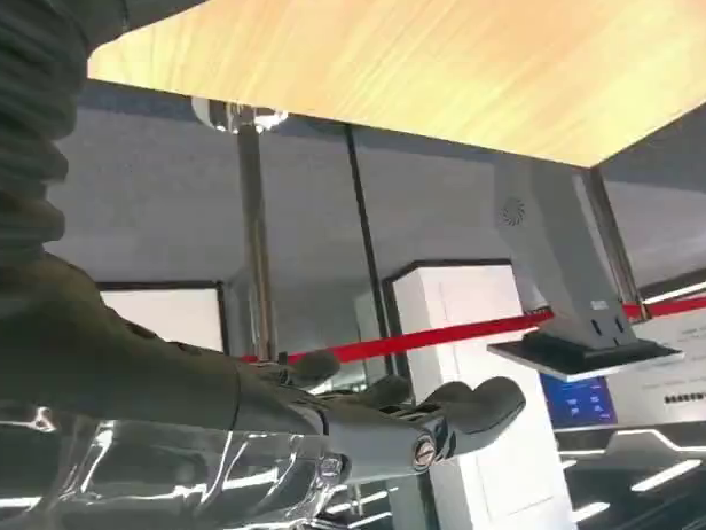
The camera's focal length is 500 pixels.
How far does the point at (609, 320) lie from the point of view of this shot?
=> 4.5 feet
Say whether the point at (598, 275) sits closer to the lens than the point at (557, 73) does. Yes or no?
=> No
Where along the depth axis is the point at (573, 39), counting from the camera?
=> 1.3 feet
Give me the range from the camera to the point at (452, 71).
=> 1.4 feet
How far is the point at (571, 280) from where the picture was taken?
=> 4.6 feet
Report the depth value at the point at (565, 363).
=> 4.1 feet
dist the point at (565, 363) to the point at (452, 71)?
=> 3.4 feet
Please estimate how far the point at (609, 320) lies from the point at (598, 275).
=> 0.5 feet
